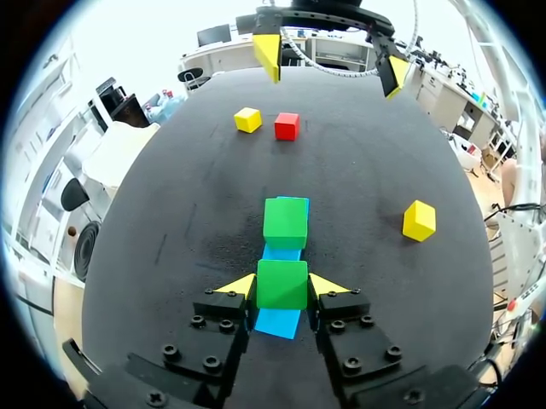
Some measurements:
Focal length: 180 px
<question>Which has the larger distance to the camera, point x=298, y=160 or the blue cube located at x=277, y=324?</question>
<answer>point x=298, y=160</answer>
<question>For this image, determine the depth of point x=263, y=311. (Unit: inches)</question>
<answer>about 4.7 inches</answer>
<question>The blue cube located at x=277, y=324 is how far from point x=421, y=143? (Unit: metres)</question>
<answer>about 0.373 metres</answer>
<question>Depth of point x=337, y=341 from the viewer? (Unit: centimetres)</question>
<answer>about 5.0 centimetres</answer>
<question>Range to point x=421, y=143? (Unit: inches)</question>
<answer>about 9.9 inches</answer>
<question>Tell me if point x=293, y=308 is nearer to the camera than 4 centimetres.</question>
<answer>no</answer>
